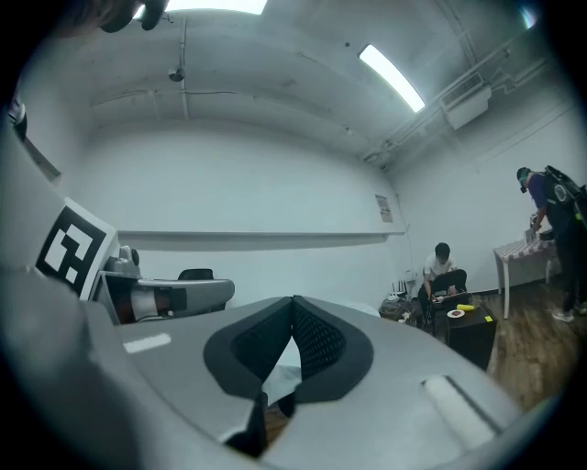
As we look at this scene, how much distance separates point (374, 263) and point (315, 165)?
5.855 ft

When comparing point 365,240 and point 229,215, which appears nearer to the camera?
point 229,215

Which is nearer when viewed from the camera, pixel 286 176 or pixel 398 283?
pixel 286 176

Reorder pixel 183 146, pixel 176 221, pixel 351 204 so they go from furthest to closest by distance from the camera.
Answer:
pixel 351 204, pixel 183 146, pixel 176 221

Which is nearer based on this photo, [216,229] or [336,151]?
[216,229]

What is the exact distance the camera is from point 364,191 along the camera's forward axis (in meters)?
2.20

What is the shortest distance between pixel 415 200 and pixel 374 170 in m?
1.07

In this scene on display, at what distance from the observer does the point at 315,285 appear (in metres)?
1.55

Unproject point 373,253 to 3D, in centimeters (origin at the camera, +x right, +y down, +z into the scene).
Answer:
(130.6, 35.6, 207.7)

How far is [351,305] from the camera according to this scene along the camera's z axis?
1.00 meters

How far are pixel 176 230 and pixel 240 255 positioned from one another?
654 millimetres

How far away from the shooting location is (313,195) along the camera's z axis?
171.2cm

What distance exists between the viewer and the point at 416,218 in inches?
87.96

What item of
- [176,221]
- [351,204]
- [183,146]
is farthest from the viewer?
[351,204]

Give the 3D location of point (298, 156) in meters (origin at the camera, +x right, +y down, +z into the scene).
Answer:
(0.065, -1.065, 1.813)

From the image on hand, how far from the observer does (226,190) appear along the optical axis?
1307 mm

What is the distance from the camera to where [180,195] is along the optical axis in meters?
1.11

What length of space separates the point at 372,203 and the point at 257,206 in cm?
193.9

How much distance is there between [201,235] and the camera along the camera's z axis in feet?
3.92

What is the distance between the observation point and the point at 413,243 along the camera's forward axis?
2.29 m

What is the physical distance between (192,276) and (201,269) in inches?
4.10

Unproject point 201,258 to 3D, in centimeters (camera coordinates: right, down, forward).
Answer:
(-88.9, 25.3, 117.8)

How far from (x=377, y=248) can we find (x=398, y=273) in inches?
27.91
